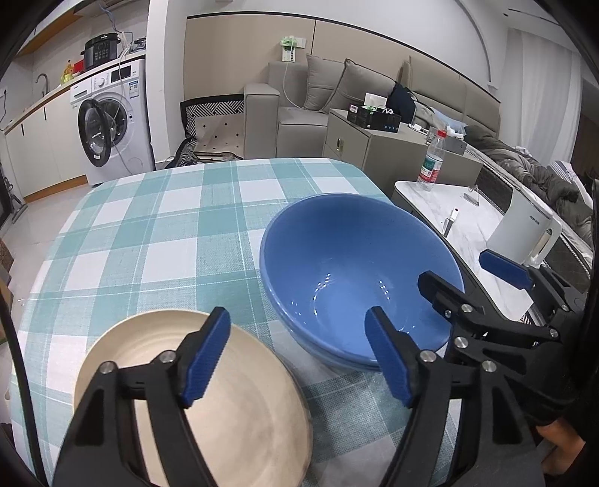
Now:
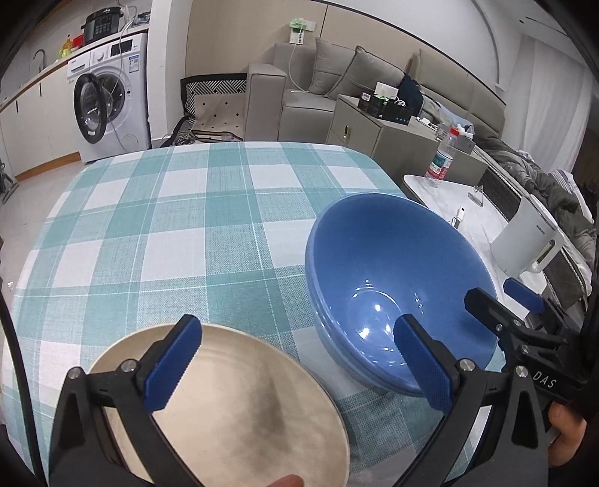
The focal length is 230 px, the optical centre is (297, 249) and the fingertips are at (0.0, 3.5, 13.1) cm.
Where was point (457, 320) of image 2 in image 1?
[422, 310]
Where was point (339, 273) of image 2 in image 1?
[301, 268]
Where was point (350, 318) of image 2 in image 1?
[317, 309]
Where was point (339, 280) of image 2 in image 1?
[301, 275]
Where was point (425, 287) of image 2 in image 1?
[391, 277]
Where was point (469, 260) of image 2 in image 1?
[432, 247]
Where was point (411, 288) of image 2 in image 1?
[378, 278]
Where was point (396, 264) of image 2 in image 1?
[361, 256]
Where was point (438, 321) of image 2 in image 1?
[405, 312]
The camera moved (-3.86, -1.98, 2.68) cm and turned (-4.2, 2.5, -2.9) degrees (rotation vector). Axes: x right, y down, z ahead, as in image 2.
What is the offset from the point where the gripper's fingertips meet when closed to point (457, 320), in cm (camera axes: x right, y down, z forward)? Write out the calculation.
Match in image 1: (422, 310)
Lens distortion: too large to triangulate
Depth by eye: about 16.1 cm
Right of the camera: about 14.2 cm
Down from the camera: about 6.3 cm
Offset = (right, down, depth) - fingertips = (14.2, 6.3, 16.1) - (0.0, 3.5, 13.1) = (14.2, 2.8, 3.0) cm
Would closing now pinch that exact spot? no
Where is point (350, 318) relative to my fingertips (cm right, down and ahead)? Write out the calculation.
Match in image 1: (317, 309)
Lens distortion: small
Without the rotation = (317, 309) rotated by (4.2, -2.5, 2.9) degrees = (304, 292)
Disparity in x = 304 - 350 = -46 px
Pixels from centre = 304 - 297 = 7 px
Depth = (focal length * move right - pixels from centre * move ahead) / disparity = (230 * (-3.86) - 7 * 2.68) / (-46) = (-887.8 - 18.76) / (-46) = -906.56 / (-46) = 19.7 cm
Right of the camera: about 4.8 cm
Down from the camera: about 6.2 cm
Offset = (right, down, depth) - fingertips = (4.8, 6.2, 19.7) - (0.0, 3.5, 13.1) = (4.8, 2.7, 6.6) cm
Would closing now pinch that exact spot? no
